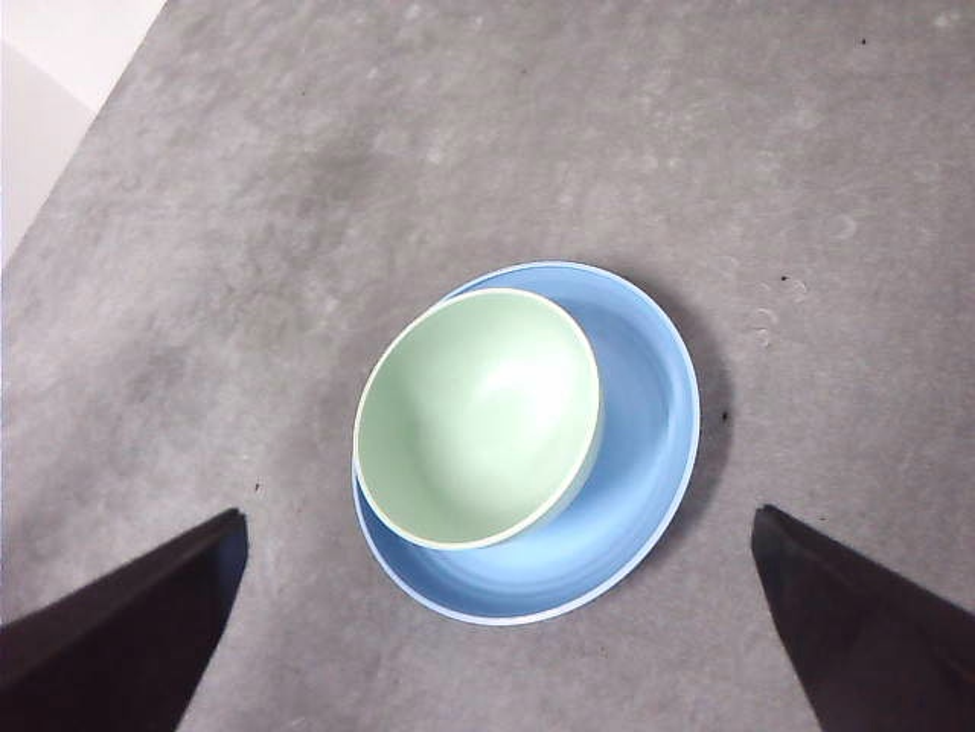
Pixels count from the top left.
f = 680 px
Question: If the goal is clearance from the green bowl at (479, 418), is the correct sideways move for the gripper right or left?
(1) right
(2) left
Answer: (1)

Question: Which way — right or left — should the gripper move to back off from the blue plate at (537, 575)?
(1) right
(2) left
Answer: (2)

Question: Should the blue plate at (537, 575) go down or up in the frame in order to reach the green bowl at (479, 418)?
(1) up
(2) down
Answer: (1)

